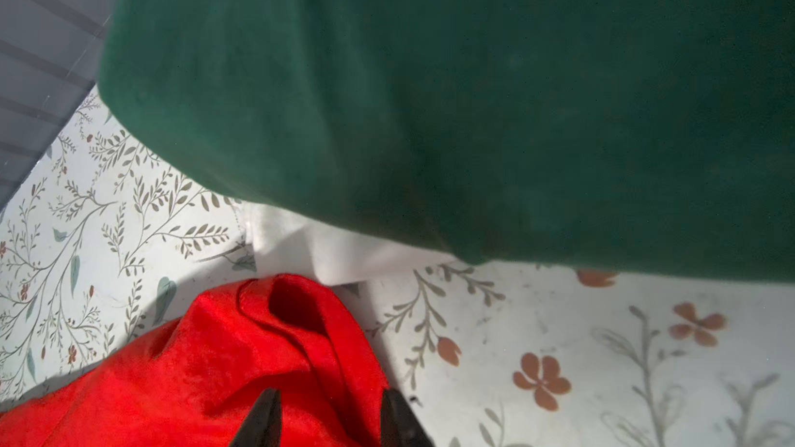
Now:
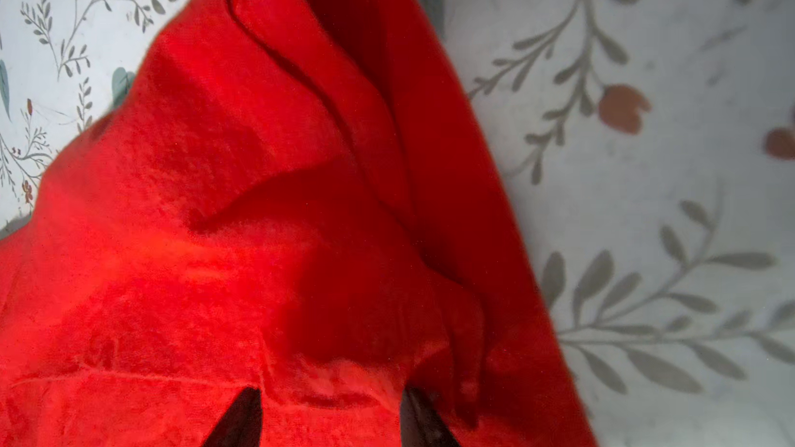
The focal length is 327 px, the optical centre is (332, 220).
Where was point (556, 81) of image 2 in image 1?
[415, 330]
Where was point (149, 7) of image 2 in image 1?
[191, 244]
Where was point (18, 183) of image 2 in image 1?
[65, 347]
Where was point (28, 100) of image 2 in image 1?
[92, 286]
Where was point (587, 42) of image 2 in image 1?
[427, 312]
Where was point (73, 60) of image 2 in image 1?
[133, 266]
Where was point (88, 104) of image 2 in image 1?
[137, 296]
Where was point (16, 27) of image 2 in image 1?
[95, 237]
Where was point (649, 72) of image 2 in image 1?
[457, 332]
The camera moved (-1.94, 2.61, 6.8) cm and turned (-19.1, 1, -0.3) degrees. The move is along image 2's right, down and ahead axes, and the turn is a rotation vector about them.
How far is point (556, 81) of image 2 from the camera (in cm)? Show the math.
Match in image 1: (415, 330)
Lens distortion: small, but non-square pixels can throw off triangulation
Estimated depth ≈ 7.5 cm
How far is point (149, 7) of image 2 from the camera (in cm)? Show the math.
Match in image 1: (191, 244)
Lens distortion: small, but non-square pixels can throw off triangulation
Estimated depth ≈ 13.1 cm
